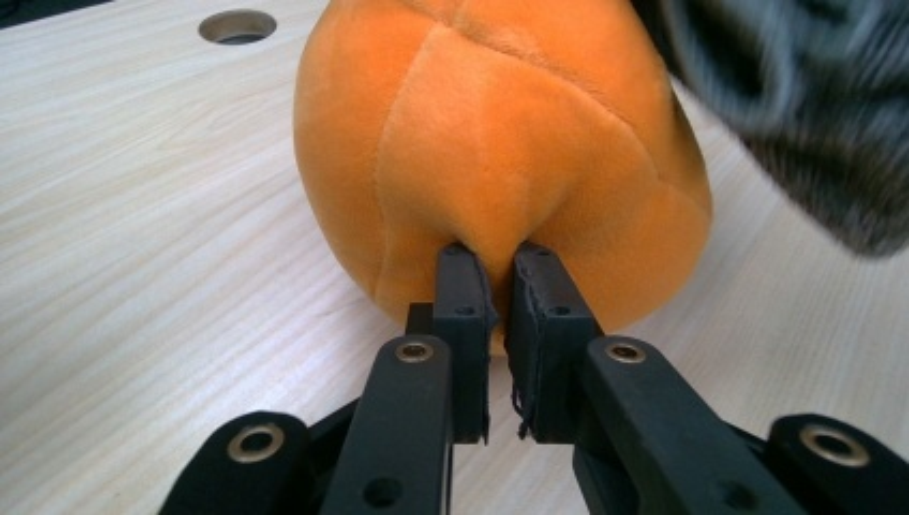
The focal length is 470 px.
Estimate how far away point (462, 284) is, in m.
0.080
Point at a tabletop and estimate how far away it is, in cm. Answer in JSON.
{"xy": [138, 215], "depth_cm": 20.2}
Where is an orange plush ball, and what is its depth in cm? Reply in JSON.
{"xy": [494, 140], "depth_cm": 8.8}
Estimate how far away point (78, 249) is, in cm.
18.8
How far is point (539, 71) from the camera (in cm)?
10.4
